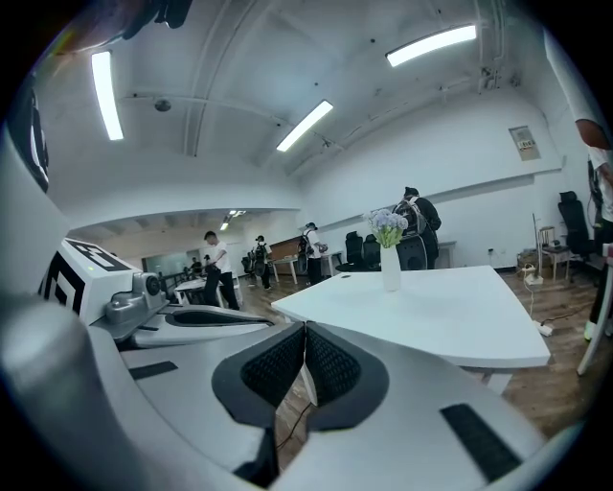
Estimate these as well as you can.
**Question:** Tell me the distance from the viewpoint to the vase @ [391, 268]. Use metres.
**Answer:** Looks like 0.5 m.

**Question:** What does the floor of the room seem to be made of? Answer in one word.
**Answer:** Wood

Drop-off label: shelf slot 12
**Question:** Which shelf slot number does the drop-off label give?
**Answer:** Slot 12

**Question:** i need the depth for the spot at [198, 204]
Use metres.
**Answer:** It's 2.4 m away.

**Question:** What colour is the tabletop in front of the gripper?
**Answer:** The tabletop is white.

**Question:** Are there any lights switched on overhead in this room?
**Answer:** Yes, several long ceiling lights are on.

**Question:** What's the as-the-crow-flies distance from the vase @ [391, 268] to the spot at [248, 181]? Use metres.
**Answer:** About 3.5 m apart.

